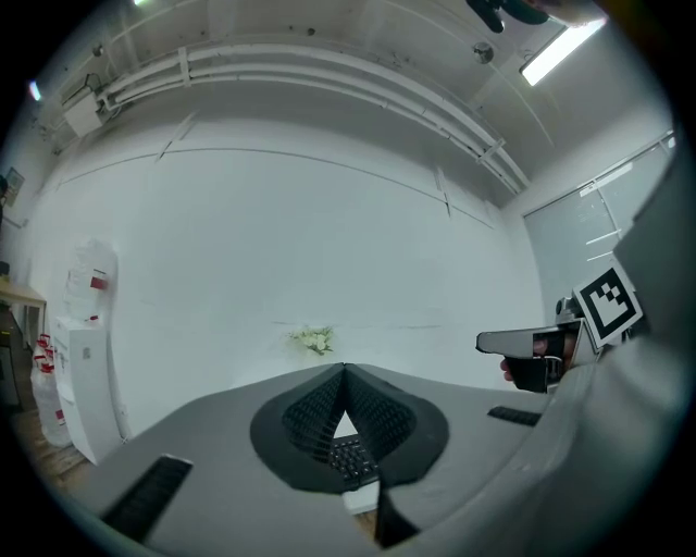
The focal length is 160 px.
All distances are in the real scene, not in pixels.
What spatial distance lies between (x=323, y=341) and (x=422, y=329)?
64.7 centimetres

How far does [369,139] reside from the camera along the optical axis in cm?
130.3

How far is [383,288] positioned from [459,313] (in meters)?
0.690

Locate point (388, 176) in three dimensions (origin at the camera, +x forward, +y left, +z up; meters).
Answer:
(1.216, -0.328, 0.840)

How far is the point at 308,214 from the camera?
917 mm

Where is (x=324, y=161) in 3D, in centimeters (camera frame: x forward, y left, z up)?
(106.0, 18.2, 86.3)

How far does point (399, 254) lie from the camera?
104.3cm

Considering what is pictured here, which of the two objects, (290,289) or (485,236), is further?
(485,236)

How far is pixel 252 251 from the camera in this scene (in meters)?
0.775

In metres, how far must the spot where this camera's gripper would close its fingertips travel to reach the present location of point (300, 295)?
0.736

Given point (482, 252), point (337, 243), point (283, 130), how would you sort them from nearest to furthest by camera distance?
point (337, 243), point (283, 130), point (482, 252)

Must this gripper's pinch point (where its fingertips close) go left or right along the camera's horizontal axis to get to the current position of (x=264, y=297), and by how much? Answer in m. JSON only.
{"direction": "left", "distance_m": 0.419}

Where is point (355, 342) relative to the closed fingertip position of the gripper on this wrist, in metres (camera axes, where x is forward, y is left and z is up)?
(0.714, -0.023, -0.284)

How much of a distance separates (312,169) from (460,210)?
147.1 cm

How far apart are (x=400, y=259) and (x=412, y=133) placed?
1.934 metres

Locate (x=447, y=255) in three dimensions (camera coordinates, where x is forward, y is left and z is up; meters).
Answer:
(1.193, -0.787, 0.182)

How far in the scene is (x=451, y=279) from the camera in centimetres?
115.0

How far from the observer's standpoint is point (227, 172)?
82.3 centimetres

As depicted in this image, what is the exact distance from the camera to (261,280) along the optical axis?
0.759m

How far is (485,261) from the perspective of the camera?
4.520 ft

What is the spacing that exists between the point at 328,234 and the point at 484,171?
313.4 cm

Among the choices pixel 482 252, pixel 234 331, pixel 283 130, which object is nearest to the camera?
pixel 234 331

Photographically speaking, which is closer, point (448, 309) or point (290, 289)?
point (290, 289)

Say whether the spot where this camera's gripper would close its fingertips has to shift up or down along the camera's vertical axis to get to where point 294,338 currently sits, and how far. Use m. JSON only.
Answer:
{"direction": "down", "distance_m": 0.239}

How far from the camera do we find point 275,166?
3.058ft

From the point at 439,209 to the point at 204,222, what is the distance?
1.765 m

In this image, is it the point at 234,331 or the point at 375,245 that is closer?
the point at 234,331
